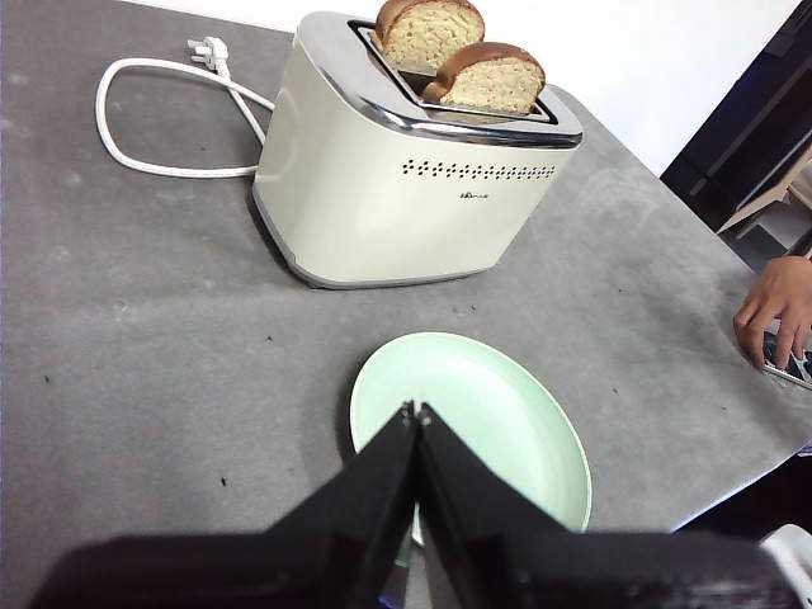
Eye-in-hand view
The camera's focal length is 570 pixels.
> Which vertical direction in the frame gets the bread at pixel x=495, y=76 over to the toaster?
Down.
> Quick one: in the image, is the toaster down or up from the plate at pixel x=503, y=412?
Up.
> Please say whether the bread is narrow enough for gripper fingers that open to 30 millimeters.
No.
